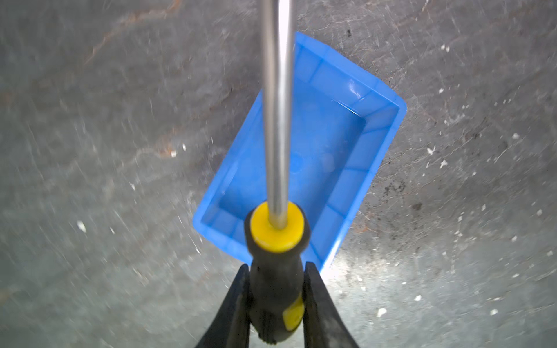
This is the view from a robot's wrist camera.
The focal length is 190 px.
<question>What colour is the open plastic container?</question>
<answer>The open plastic container is blue.</answer>
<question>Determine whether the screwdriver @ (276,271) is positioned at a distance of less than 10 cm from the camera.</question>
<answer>Yes</answer>
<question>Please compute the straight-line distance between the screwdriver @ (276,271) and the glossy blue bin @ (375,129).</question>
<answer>19.8 cm</answer>
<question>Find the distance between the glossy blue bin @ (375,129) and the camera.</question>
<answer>21.3 cm</answer>
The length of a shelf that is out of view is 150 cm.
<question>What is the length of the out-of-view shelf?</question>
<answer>The shelf is 150 cm long.</answer>
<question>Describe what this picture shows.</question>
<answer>A dark gripper holds a screwdriver with a black and yellow handle and a metal shaft above an empty blue plastic bin on a grey, marbled surface.</answer>
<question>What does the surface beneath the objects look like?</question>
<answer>It is a grey, stone-like surface with pale flecks and vein-like markings.</answer>
